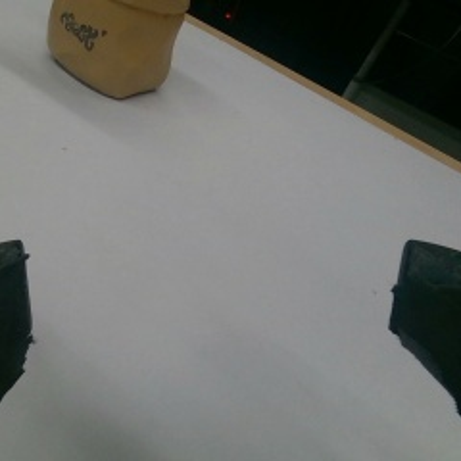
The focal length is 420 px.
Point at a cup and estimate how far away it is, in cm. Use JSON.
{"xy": [116, 45], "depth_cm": 24.8}
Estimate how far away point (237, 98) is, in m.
0.337
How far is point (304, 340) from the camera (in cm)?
17.5
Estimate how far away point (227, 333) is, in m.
0.165
